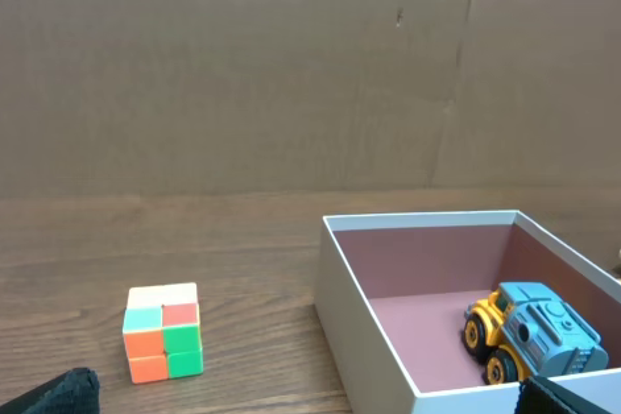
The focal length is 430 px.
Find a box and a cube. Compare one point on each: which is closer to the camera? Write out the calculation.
Box: at (412, 264), depth ≈ 40.3 cm
Cube: at (160, 331), depth ≈ 28.4 cm
Depths: 28.4 < 40.3
Closer: cube
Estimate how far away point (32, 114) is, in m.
0.51
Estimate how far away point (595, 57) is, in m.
0.64
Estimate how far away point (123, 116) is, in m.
0.53
